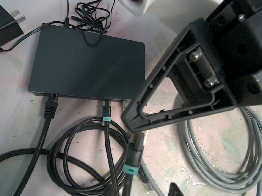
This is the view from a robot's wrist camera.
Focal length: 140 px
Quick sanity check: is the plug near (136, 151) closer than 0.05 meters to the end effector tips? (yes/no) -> Yes.
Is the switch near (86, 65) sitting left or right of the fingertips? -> Left.
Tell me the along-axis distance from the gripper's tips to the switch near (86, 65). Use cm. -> 15.9 centimeters.
